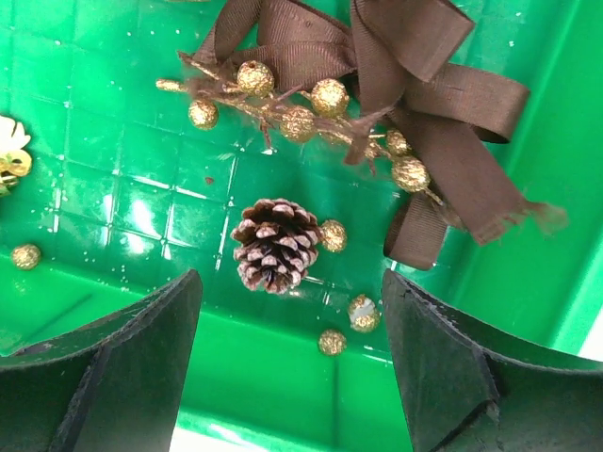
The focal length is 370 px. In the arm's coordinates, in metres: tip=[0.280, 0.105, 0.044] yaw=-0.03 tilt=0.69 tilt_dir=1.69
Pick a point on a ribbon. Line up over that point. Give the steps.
Ribbon: at (399, 46)
Where the gripper would land: (292, 279)
Offset right in the picture ≈ 0.035 m
Offset up in the picture ≈ 0.083 m
Picture right, in the arm's axes = (cos(yaw), sin(yaw)) = (cos(-0.03), sin(-0.03)) = (1.000, -0.030)
Picture up, in the arm's axes = (-sin(yaw), cos(yaw)) = (0.030, 1.000)
Move = offset right × picture right + offset up × picture up = 0.035 × (1.000, -0.030) + 0.083 × (0.030, 1.000) = (0.037, 0.082) m
Target = tip + move = (0.280, 0.105) + (0.037, 0.082) = (0.317, 0.187) m
Distance to move = √(0.037² + 0.082²) = 0.090 m
Lined up before the move (within 0.02 m)? 0.090 ≥ 0.02, so no
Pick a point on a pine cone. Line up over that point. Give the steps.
Pine cone: at (277, 233)
Where the gripper would land: (292, 279)
Offset right in the picture ≈ -0.006 m
Offset up in the picture ≈ 0.020 m
Picture right, in the arm's axes = (cos(yaw), sin(yaw)) = (cos(-0.03), sin(-0.03)) = (1.000, -0.030)
Picture up, in the arm's axes = (-sin(yaw), cos(yaw)) = (0.030, 1.000)
Move = offset right × picture right + offset up × picture up = -0.006 × (1.000, -0.030) + 0.020 × (0.030, 1.000) = (-0.005, 0.020) m
Target = tip + move = (0.280, 0.105) + (-0.005, 0.020) = (0.275, 0.125) m
Distance to move = √((-0.005)² + 0.020²) = 0.021 m
Lined up before the move (within 0.02 m)? 0.021 ≥ 0.02, so no
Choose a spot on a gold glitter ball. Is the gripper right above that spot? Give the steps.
Gold glitter ball: at (254, 75)
Where the gripper would land: (292, 279)
Offset right in the picture ≈ -0.014 m
Offset up in the picture ≈ 0.077 m
Picture right, in the arm's axes = (cos(yaw), sin(yaw)) = (cos(-0.03), sin(-0.03)) = (1.000, -0.030)
Picture up, in the arm's axes = (-sin(yaw), cos(yaw)) = (0.030, 1.000)
Move = offset right × picture right + offset up × picture up = -0.014 × (1.000, -0.030) + 0.077 × (0.030, 1.000) = (-0.012, 0.077) m
Target = tip + move = (0.280, 0.105) + (-0.012, 0.077) = (0.268, 0.182) m
Distance to move = √((-0.012)² + 0.077²) = 0.078 m
Lined up (within 0.02 m)? 0.078 ≥ 0.02, so no
